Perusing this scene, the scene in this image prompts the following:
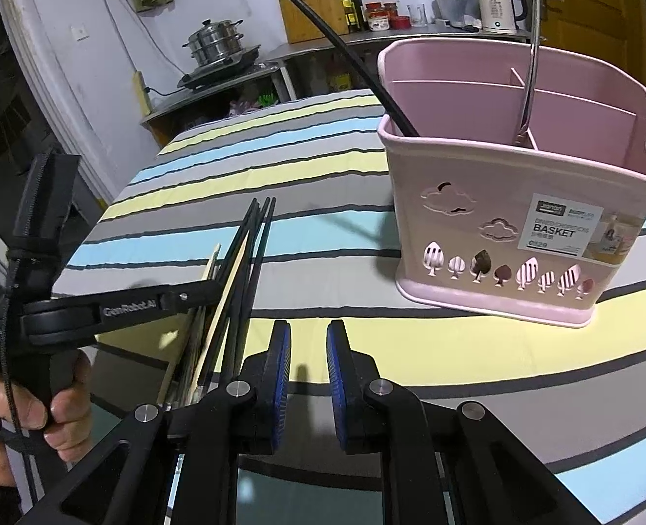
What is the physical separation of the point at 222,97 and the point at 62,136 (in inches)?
31.85

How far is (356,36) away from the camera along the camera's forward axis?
3.219 feet

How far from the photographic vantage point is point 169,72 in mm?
1280

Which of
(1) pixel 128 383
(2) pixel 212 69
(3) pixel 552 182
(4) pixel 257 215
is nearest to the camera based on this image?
(3) pixel 552 182

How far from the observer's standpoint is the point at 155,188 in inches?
16.50

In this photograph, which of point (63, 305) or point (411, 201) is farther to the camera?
point (411, 201)

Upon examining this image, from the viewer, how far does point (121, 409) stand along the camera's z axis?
6.94 inches

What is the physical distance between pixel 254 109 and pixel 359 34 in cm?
58.0

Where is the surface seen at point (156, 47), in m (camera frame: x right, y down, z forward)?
(-0.898, -1.186, 1.146)

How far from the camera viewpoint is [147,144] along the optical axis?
1.221 metres

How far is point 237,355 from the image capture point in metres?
0.190

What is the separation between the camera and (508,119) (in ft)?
0.393

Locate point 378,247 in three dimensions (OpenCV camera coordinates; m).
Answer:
(0.042, -0.011, 0.225)

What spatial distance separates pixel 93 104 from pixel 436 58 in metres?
1.390

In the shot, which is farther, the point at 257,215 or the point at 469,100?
the point at 257,215

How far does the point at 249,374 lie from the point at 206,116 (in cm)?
154.6

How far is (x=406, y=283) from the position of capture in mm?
189

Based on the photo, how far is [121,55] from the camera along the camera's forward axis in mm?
927

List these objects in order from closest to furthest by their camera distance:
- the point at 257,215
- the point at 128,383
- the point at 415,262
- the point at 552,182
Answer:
the point at 552,182 < the point at 415,262 < the point at 128,383 < the point at 257,215

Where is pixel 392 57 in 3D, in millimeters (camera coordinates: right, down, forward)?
(41, -113, 135)

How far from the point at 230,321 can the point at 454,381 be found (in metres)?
0.156

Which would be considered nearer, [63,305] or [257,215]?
[63,305]

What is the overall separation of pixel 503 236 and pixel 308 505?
6.48 inches
